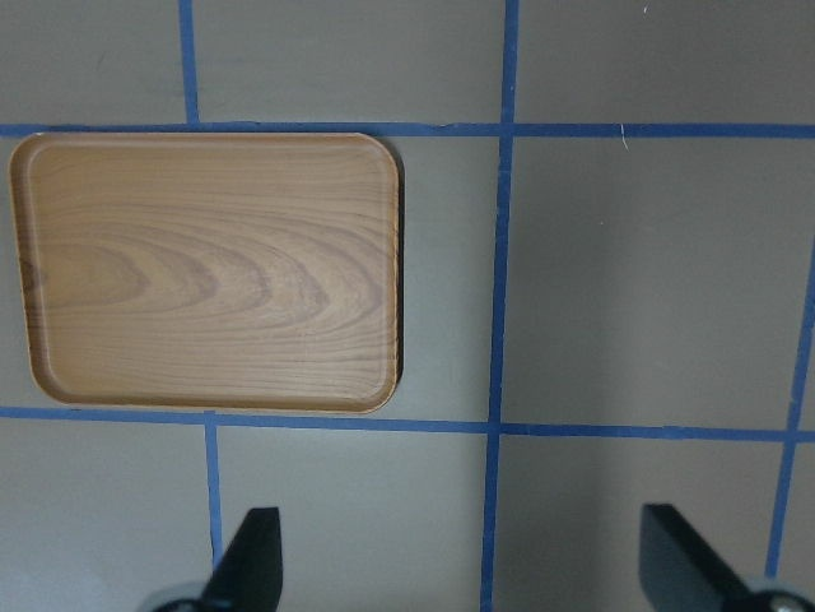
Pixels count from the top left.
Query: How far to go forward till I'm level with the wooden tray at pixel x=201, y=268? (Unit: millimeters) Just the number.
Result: 326
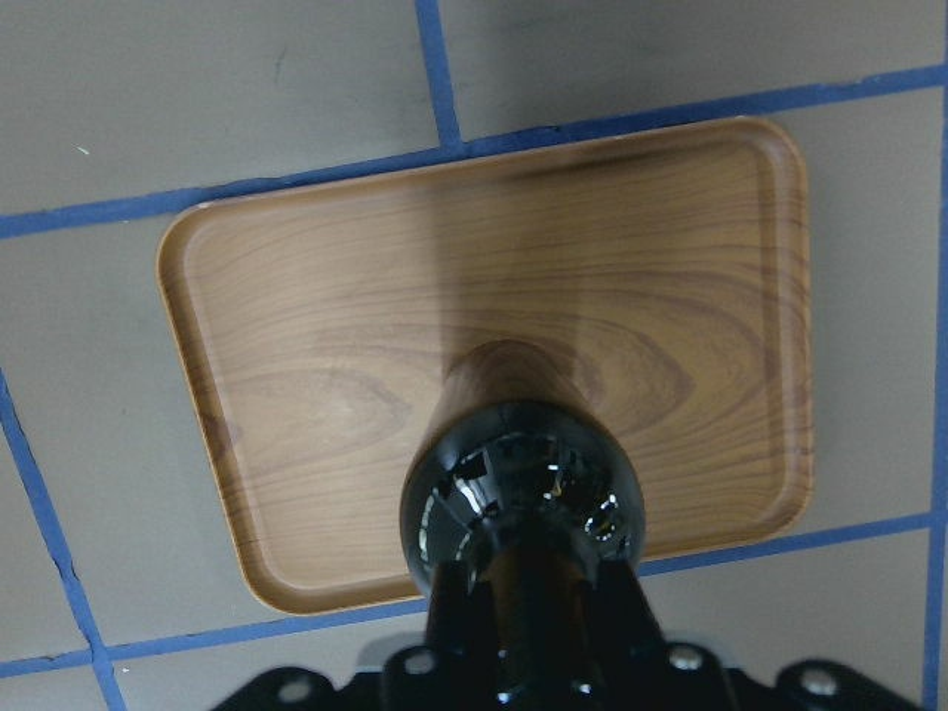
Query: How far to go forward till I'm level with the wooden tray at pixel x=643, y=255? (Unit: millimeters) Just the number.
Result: 189
